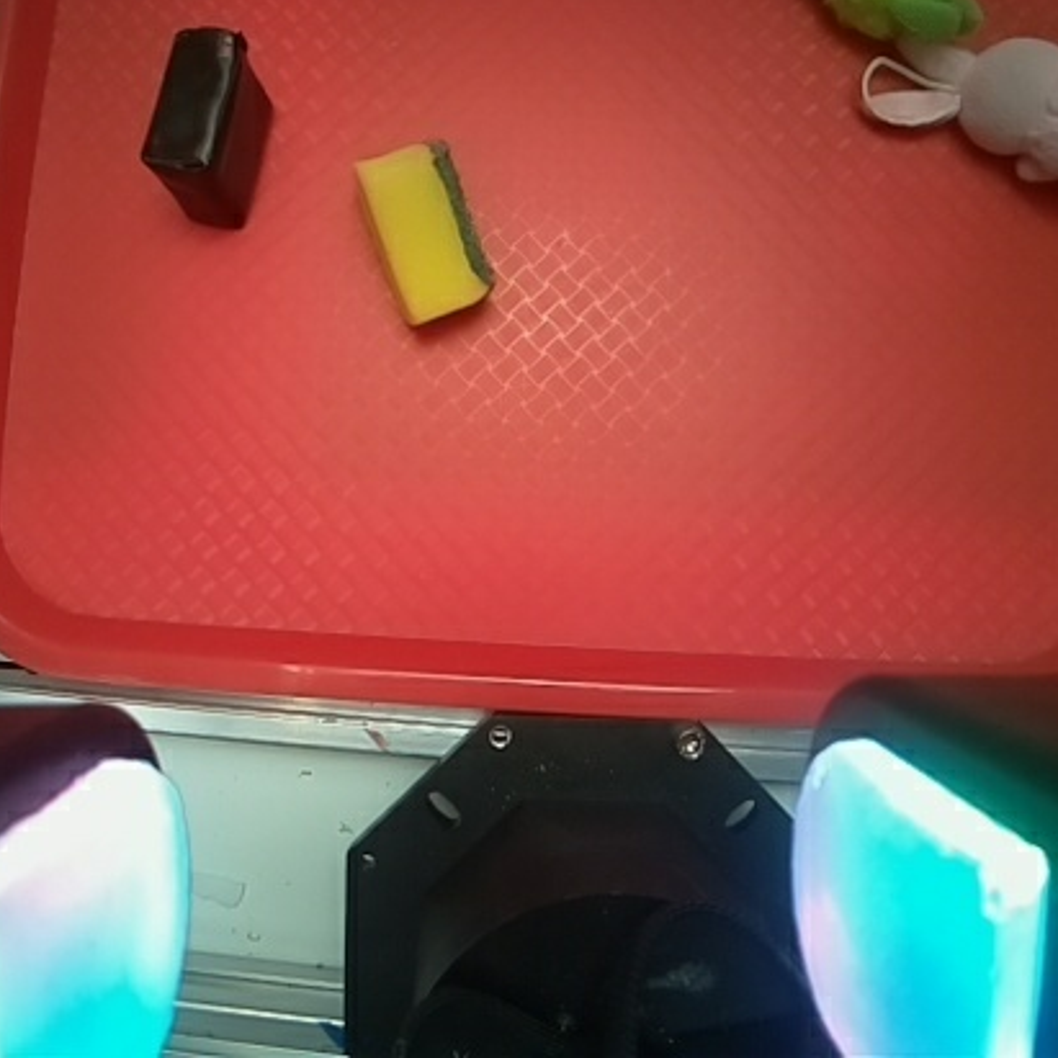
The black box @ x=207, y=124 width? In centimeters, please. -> Around 4.1 cm across.
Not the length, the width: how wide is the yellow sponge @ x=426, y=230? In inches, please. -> Close to 1.2 in.
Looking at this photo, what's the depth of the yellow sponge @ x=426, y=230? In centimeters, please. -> Its depth is about 27.0 cm.
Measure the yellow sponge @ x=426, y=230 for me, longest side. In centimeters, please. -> It's 5.6 cm long.
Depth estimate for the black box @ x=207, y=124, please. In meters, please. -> 0.266 m, roughly.
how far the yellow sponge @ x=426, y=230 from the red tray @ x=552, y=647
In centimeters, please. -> 14.2 cm
